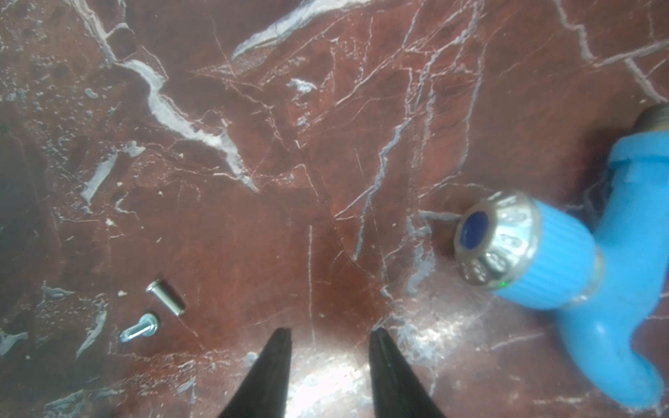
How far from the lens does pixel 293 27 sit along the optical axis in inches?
5.19

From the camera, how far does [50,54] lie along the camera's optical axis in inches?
5.99

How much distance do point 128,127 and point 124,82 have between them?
1.06 inches

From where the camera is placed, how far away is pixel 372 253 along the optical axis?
0.121m

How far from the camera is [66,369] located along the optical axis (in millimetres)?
141

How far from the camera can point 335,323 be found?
4.82 inches

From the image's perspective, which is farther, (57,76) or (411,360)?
(57,76)

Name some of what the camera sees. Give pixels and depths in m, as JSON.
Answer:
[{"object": "bright blue plastic tap", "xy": [543, 253], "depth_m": 0.076}]

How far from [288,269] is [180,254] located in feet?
0.210

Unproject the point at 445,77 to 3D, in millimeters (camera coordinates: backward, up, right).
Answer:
(-120, 61, 59)

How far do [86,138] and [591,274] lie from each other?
0.841 feet

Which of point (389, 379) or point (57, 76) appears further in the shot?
point (57, 76)

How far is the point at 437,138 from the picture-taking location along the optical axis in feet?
0.393

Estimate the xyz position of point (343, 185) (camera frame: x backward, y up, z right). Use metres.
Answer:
(-0.125, 0.010, 0.008)

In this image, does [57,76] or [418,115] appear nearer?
[418,115]

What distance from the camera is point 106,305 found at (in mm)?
140

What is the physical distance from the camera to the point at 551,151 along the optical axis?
0.370ft

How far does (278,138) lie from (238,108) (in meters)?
0.029
